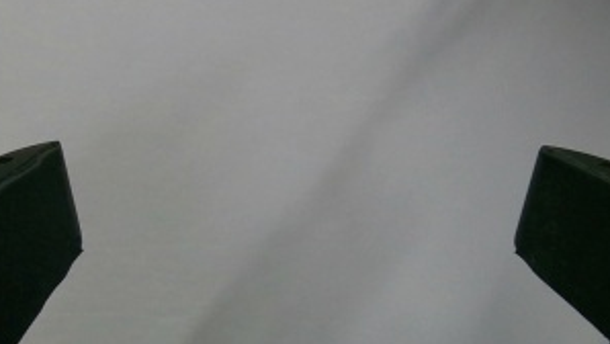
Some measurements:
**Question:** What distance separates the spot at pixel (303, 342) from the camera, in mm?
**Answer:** Estimated at 149 mm.

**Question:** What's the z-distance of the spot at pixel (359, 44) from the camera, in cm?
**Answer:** That's 21.3 cm.

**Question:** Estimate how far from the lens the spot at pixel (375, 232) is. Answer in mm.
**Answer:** Roughly 170 mm from the viewpoint.

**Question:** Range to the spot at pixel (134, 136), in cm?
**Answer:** 18.2 cm or so.

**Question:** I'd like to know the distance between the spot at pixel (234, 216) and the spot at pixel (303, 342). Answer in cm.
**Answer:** ~5.3 cm

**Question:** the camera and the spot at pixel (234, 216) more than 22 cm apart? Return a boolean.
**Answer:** False

